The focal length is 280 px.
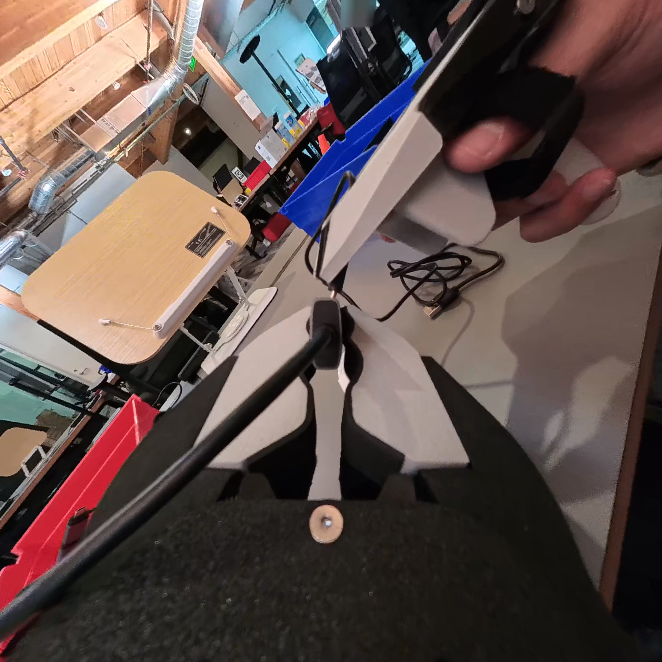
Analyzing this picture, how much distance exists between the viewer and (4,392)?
4.417 meters

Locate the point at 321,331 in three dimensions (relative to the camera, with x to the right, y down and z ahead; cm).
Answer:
(-0.3, 0.0, 8.6)

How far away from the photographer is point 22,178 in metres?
3.702

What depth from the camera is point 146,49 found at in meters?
4.100

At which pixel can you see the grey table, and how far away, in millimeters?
(537, 394), 150 millimeters

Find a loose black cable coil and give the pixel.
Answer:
(430,276)

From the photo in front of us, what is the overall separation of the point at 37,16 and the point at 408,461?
17.072 ft

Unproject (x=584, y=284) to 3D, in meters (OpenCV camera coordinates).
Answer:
(0.152, -0.028, 0.167)

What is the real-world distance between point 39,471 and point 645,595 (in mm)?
2716

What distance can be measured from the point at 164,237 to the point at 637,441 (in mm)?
619

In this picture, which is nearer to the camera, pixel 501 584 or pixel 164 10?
pixel 501 584

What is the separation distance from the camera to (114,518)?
0.162 feet

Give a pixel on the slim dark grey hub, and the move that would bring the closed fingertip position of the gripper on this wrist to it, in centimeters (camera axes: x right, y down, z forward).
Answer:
[325, 333], offset (0.0, 1.1, -5.7)

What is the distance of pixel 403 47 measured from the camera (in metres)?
3.951

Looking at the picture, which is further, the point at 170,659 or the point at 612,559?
the point at 612,559

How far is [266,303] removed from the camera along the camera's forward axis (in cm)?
57.6

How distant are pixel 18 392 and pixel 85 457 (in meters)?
6.301

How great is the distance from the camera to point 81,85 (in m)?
3.931

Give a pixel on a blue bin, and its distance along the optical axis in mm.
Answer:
(322, 193), 415 mm

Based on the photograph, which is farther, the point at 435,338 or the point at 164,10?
the point at 164,10

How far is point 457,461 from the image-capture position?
63 mm
